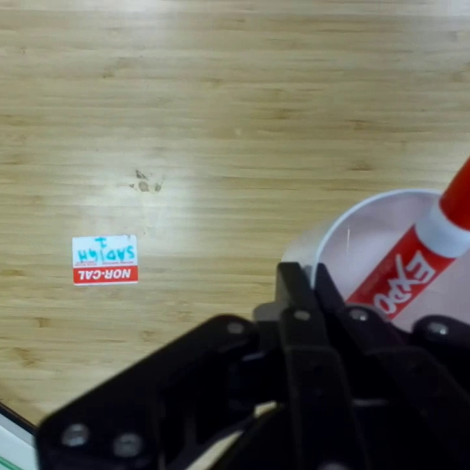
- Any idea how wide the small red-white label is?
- 5.1 cm
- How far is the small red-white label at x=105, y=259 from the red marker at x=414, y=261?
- 27.0 cm
